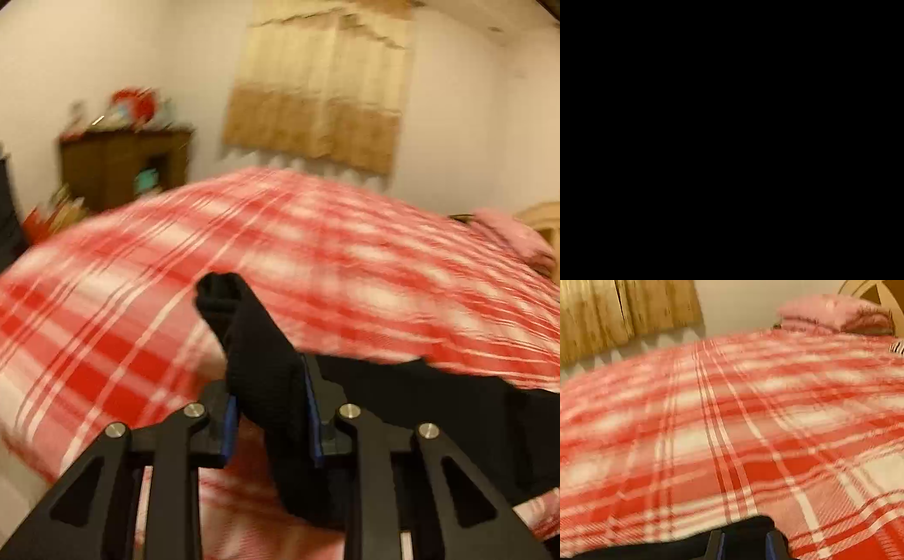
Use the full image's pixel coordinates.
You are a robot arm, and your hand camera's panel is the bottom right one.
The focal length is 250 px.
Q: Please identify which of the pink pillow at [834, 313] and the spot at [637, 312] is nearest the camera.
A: The pink pillow at [834, 313].
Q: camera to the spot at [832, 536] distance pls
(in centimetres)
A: 14.7 cm.
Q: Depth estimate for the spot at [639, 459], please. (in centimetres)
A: 32.0 cm.
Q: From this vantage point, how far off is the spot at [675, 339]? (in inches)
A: 86.5 in.
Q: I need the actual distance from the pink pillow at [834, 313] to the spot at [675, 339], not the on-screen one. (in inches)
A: 59.6 in.
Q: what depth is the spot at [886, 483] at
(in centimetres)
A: 17.4 cm.
